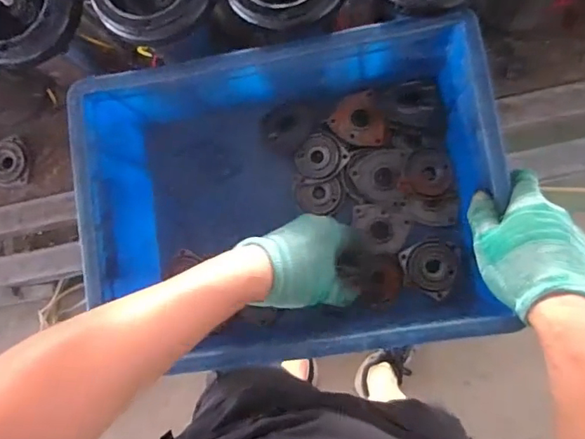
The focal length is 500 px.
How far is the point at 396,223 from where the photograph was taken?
0.58 metres

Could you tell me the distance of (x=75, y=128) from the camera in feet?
1.64

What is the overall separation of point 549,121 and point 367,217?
0.811ft

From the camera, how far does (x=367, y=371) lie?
4.134 feet

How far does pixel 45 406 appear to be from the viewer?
325mm

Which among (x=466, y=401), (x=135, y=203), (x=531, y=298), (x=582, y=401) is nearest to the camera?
(x=582, y=401)

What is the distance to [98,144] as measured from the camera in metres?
0.53

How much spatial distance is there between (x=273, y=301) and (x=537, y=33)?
456 millimetres

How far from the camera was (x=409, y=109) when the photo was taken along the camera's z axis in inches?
23.28

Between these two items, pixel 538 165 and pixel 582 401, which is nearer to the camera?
pixel 582 401

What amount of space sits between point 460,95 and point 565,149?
0.18 meters

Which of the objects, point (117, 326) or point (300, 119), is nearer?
point (117, 326)

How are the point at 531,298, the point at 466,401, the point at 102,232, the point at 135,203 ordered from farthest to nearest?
1. the point at 466,401
2. the point at 135,203
3. the point at 102,232
4. the point at 531,298

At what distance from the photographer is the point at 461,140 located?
0.53 m

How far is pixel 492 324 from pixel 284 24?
0.32m

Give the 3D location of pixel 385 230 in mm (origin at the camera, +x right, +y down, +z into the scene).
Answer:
(108, 12, 582)

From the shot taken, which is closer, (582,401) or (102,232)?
(582,401)

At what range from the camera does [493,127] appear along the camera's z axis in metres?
0.45

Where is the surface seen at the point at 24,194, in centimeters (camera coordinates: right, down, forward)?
(-35.2, -3.3, 66.9)

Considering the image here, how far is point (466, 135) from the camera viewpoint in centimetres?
51.0

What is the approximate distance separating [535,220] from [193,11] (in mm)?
352

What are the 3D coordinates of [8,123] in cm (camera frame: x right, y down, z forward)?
(-39.0, -13.3, 70.0)

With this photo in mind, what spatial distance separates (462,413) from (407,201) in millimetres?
806
